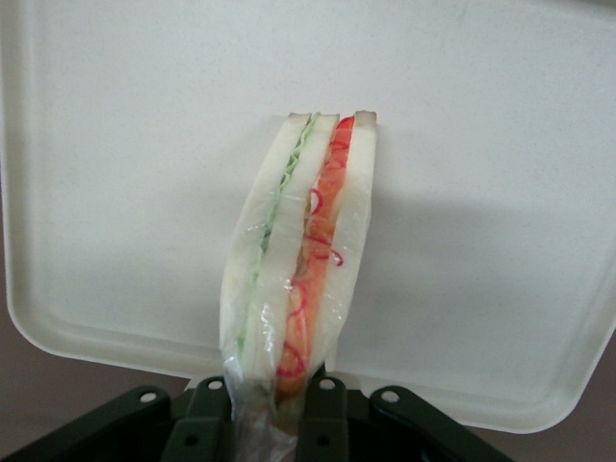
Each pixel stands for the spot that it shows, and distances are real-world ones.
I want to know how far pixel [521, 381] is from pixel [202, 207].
About 24.6 centimeters
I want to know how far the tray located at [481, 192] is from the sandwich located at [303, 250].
About 14.2 centimeters
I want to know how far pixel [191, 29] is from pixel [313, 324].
About 16.8 centimeters
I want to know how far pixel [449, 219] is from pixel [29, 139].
About 24.8 centimeters
